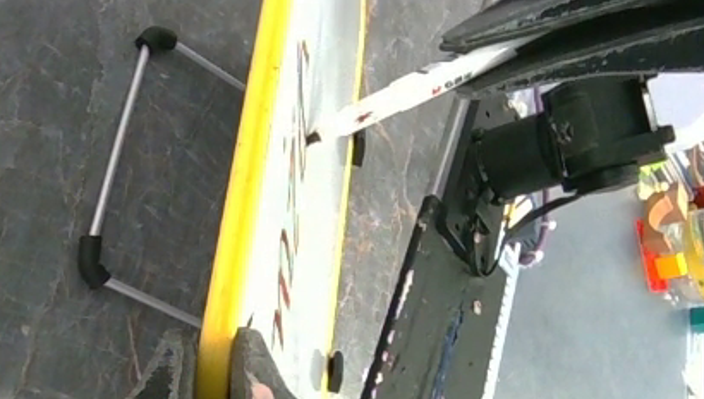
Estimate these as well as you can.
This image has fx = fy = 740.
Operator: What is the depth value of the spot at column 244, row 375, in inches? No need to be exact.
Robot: The depth is 4 in.
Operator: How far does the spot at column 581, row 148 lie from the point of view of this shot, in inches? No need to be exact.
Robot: Maybe 23 in.
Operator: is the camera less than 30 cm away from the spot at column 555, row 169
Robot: no
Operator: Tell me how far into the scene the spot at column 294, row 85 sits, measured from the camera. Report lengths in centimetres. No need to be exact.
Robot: Roughly 19 cm from the viewpoint.
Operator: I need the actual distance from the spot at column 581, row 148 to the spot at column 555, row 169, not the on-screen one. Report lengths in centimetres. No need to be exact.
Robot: About 4 cm.
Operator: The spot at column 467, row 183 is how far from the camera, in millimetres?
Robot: 635 mm or so.
